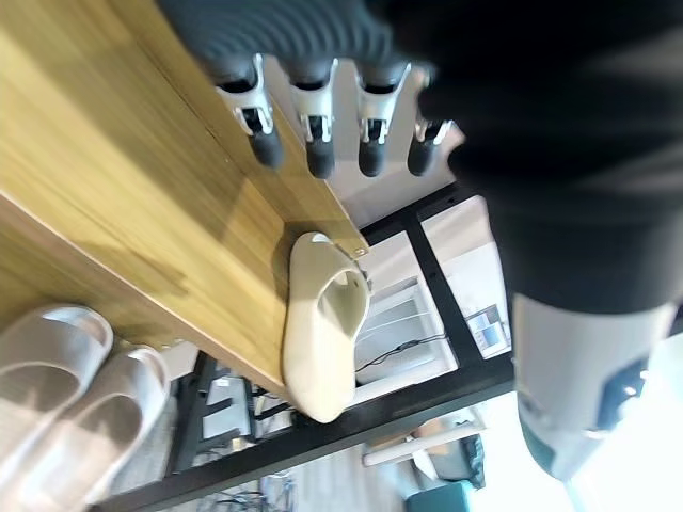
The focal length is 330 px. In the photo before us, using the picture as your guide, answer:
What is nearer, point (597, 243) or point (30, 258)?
point (597, 243)

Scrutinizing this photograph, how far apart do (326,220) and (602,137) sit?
0.430m

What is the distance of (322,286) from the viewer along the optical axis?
0.396 metres

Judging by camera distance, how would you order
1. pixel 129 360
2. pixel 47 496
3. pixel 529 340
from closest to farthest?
pixel 529 340 → pixel 47 496 → pixel 129 360

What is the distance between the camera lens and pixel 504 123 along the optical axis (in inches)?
2.29

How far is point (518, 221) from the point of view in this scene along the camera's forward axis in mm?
72

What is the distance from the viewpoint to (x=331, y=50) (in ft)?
0.276

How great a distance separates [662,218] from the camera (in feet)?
0.197

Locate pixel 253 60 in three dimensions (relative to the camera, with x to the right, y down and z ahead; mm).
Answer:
(-31, -69, 108)

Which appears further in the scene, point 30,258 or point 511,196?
point 30,258

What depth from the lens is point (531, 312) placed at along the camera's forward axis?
87 millimetres

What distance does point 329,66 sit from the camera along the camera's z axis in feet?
0.421

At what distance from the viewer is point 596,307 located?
0.076 metres

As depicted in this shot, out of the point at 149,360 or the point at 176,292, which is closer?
the point at 176,292

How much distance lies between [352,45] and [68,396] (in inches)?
20.67

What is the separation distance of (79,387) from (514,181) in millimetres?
537

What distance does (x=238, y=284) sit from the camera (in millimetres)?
328

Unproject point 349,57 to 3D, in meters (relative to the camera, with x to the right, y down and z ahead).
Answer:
(0.000, -0.058, 0.089)

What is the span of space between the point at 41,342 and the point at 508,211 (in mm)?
536

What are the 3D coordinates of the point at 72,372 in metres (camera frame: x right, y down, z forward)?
(-0.340, 0.121, 0.409)

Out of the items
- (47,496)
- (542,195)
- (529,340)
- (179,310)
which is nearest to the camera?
(542,195)

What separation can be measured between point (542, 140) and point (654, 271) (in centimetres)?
4.1
